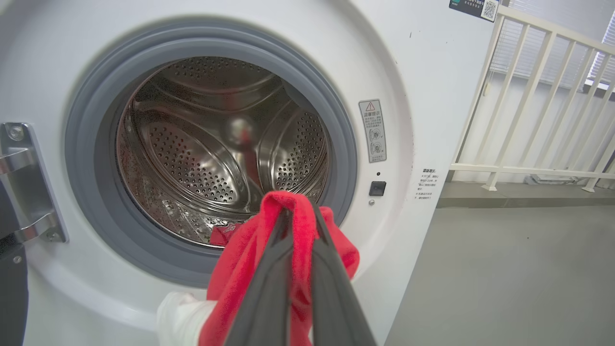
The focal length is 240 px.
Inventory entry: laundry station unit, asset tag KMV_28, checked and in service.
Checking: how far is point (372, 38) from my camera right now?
Looks like 23.1 centimeters.
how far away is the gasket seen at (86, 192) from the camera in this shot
It's 24.1 centimeters away.
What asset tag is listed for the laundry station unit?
KMV_28
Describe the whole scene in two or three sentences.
A gripper holds a red cloth in front of an open white front-loading washing machine with a shiny perforated metal drum. Some white material is also visible beside the red cloth. To the right are a smooth grey floor and a white railing.
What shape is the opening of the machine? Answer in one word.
Round
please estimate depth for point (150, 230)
Approximately 33.0 centimeters.
